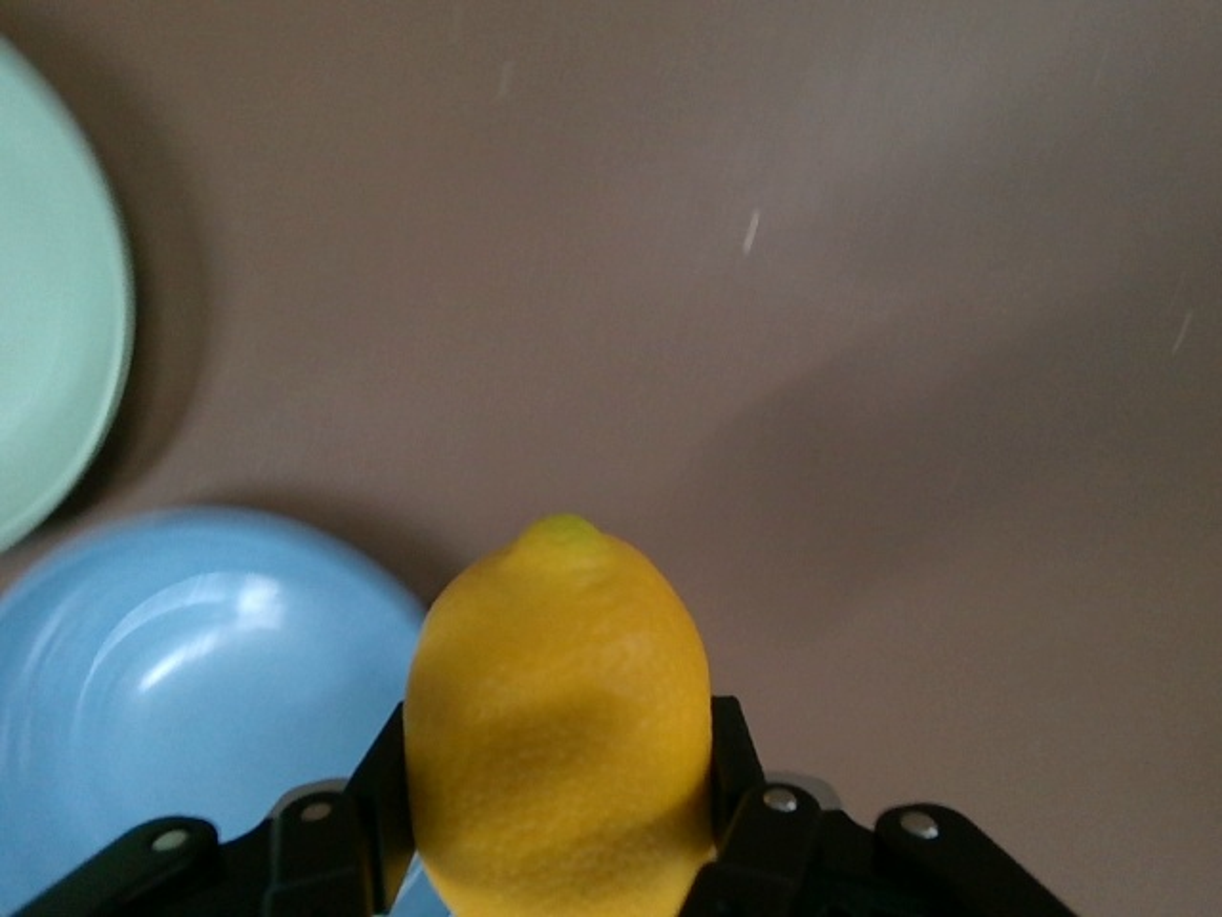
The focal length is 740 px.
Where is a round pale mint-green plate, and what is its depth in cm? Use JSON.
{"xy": [65, 268], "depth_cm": 26.5}
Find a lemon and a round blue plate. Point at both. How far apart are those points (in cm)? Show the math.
Lemon: pixel (558, 725), depth ≈ 12.1 cm
Round blue plate: pixel (205, 660), depth ≈ 28.1 cm
Difference across the image ≈ 15.1 cm
Depth difference = 28.1 − 12.1 = 16.0 cm
Straight-line distance = √(difference across the image² + depth difference²) = √(15.1² + 16.0²) = 22.0 cm
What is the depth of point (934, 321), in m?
0.267
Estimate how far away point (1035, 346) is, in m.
0.267
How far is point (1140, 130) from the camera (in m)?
0.257
